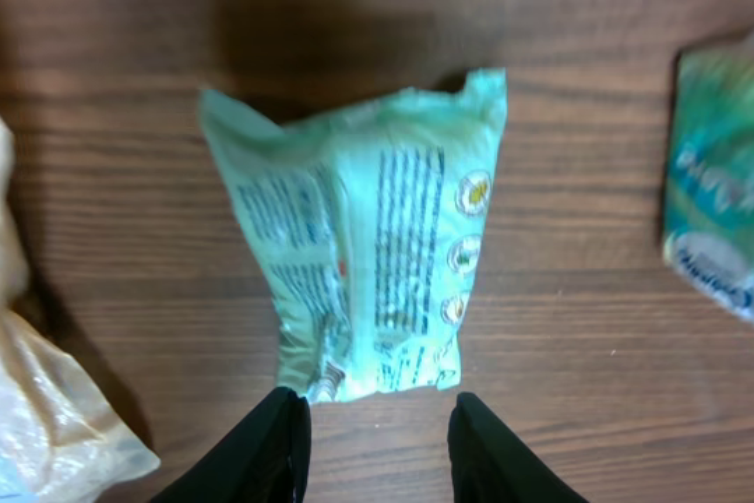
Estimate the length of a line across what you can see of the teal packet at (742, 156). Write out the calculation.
Actual span ~ 7.8 cm
Opposite edges: (742, 42), (742, 317)
Span in the image = 317 - 42 = 275 px
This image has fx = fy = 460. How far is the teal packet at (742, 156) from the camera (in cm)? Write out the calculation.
Distance = focal length * actual span / span in the image = 460 * 7.8 / 275 = 13.0 cm
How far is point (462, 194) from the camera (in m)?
0.122
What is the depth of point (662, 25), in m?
0.126
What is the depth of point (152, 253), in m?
0.162
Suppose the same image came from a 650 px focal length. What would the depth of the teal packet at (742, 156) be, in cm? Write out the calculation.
Distance = focal length * actual span / span in the image = 650 * 7.8 / 275 = 18.4 cm
